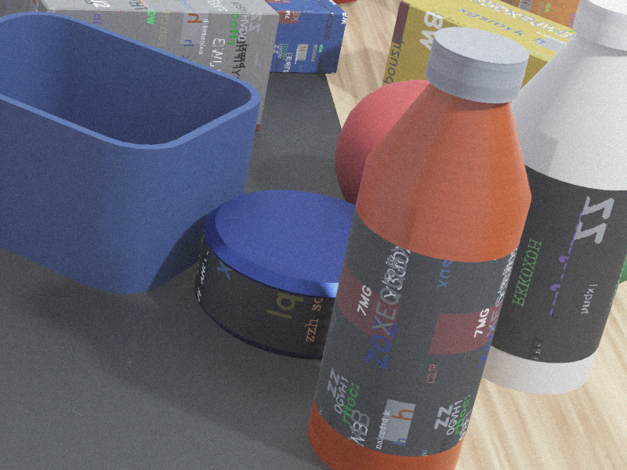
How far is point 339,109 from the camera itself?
77.0cm

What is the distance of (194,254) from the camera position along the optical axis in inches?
22.96

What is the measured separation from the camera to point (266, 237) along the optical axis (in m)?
0.54

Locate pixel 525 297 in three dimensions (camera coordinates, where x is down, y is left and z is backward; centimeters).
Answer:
(2.4, -8.1, -52.4)

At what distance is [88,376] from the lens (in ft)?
1.64

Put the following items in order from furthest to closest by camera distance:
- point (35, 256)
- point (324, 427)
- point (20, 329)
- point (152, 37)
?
1. point (152, 37)
2. point (35, 256)
3. point (20, 329)
4. point (324, 427)

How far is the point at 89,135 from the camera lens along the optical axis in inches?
20.78

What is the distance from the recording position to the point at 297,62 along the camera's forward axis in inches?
31.64

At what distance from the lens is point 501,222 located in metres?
0.43

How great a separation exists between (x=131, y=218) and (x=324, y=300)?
0.08 metres

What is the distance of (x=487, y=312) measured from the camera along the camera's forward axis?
0.45 metres

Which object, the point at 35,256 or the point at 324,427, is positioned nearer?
the point at 324,427

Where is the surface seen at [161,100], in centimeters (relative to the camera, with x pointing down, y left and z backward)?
(-6.1, 6.9, -62.7)

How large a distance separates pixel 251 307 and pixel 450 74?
0.482ft

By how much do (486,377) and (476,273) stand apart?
120 millimetres

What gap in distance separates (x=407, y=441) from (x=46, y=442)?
0.12 metres

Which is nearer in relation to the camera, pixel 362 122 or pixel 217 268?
pixel 217 268

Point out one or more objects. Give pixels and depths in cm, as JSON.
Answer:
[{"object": "bottle", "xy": [426, 265], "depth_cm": 43.1}]
